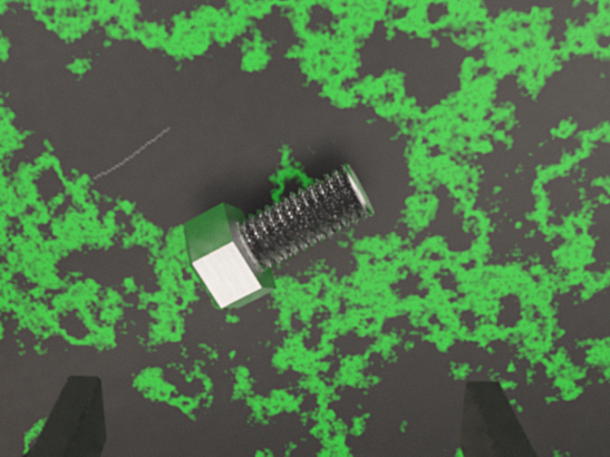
1. How far must I translate sideways so my jaws align with the bolt near (268, 236)? Tell me briefly.
Roughly 0.4 centimeters left.
2. How far must I translate sideways so my jaws align with the spot at pixel (410, 279)? Tell me briefly.
Roughly 4.7 centimeters right.
3. How far must I translate sideways so my jaws align with the spot at pixel (64, 154)? Tell me briefly.
Roughly 7.7 centimeters left.
